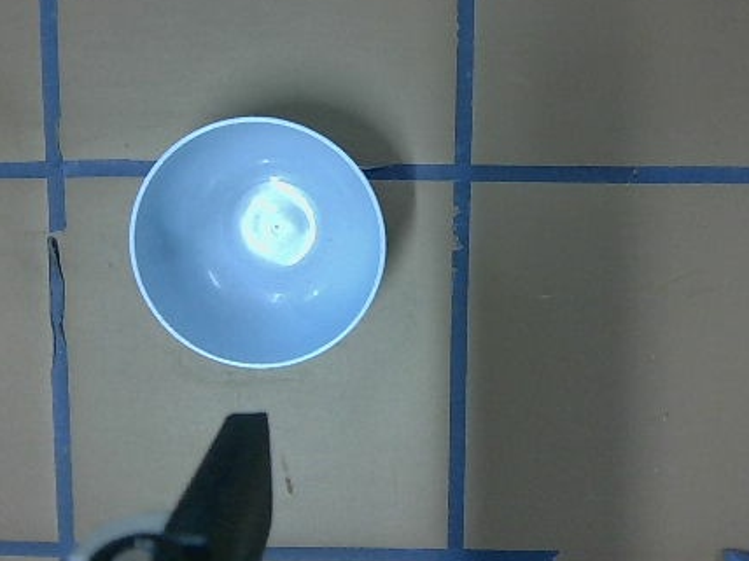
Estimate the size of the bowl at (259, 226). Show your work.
Real span: about 13.7 cm
Opposite edges: (130, 242), (385, 242)
Span in the image = 385 - 130 = 255 px
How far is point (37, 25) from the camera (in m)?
0.481
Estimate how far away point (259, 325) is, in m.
0.471
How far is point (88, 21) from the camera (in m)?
0.480
